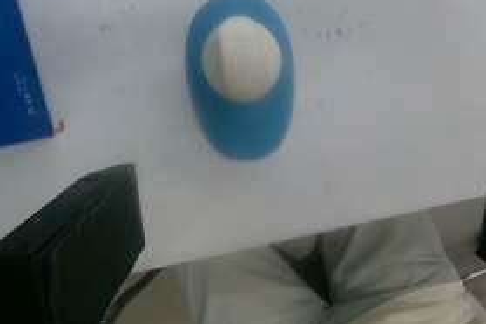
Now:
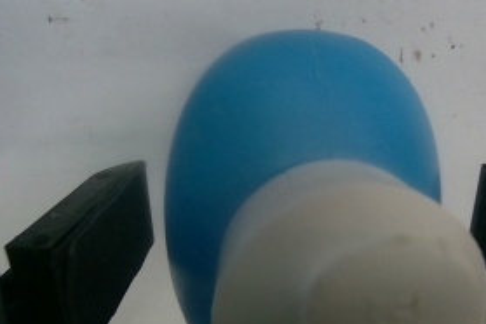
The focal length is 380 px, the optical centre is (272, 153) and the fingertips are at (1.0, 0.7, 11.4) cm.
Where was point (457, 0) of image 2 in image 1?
out of view
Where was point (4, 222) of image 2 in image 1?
[75, 169]
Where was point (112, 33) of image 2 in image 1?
[140, 34]
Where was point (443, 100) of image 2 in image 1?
[360, 60]
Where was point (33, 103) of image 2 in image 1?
[92, 81]
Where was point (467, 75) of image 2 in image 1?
[375, 42]
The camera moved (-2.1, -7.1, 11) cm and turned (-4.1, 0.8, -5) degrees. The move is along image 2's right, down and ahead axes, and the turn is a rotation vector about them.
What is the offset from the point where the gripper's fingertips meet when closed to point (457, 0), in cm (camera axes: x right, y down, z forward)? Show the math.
Match in image 1: out of view, so can't triangulate
Depth by eye ≈ 22.1 cm
Right of the camera ≈ 10.9 cm
Down from the camera ≈ -9.0 cm
From the fingertips = (right, down, depth) - fingertips = (10.9, -9.0, 22.1) - (1.0, 0.7, 11.4) = (9.9, -9.7, 10.7) cm
Would the fingertips close on that exact spot? no
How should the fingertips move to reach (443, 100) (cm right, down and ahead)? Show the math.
Match in image 1: (360, 60)
Lens distortion: small
With the camera's turn undone = (360, 60) rotated by (4.1, -0.8, 5) degrees = (365, 39)
Shift in x = 365 - 443 = -78 px
Pixels from centre = 365 - 272 = 93 px
Depth = (focal length · move right - pixels from centre · move ahead) / shift = (380 · (-2.1) - 93 · 11) / (-78) = (-798 - 1023) / (-78) = -1821 / (-78) = 23.3 cm
Right of the camera = (x - centre x) · depth / focal length = (443 - 272) · 23.3 / 380 = 10.5 cm
Down from the camera = (y - centre y) · depth / focal length = (100 - 153) · 23.3 / 380 = -3.2 cm
From the fingertips = (right, down, depth) - fingertips = (10.5, -3.2, 23.3) - (1.0, 0.7, 11.4) = (9.5, -3.9, 11.9) cm
Would the fingertips close on that exact spot? no
